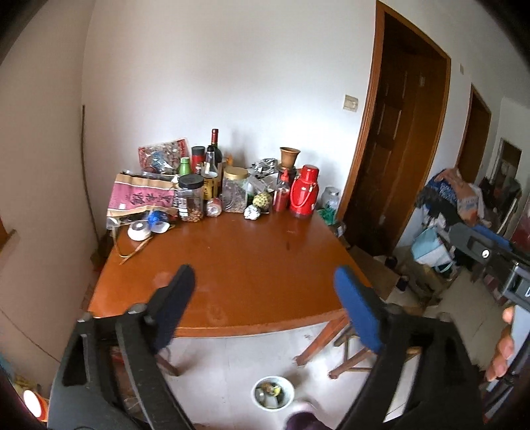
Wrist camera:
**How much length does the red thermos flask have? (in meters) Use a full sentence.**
Taking its longest dimension, the red thermos flask measures about 0.204 m.

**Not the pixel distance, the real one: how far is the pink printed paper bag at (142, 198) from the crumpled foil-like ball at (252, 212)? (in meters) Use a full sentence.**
The distance separating the pink printed paper bag and the crumpled foil-like ball is roughly 0.416 m.

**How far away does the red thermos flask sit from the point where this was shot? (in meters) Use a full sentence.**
Measured from the camera, the red thermos flask is 0.743 m away.

